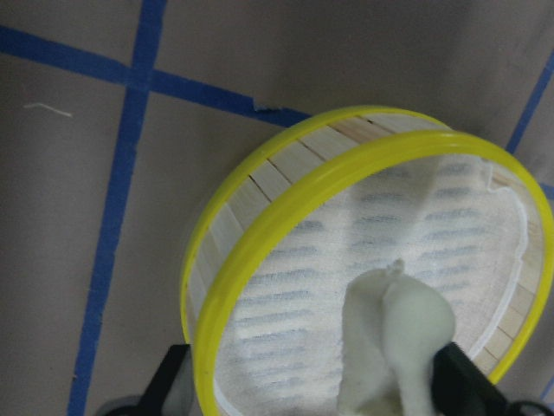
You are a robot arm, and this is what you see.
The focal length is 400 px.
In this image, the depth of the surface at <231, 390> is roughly 23 centimetres.
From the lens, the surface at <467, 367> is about 12 centimetres away.
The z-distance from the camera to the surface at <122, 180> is 20 centimetres.
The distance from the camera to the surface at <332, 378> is 27 centimetres.
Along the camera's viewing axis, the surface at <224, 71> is 19 centimetres out.
